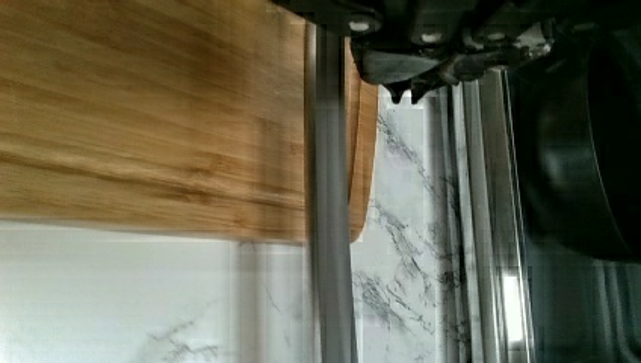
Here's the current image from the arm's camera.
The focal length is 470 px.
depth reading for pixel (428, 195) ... 33.2 cm
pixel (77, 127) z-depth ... 15.5 cm
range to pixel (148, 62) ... 17.5 cm
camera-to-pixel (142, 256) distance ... 18.3 cm
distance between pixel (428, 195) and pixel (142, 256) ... 20.8 cm
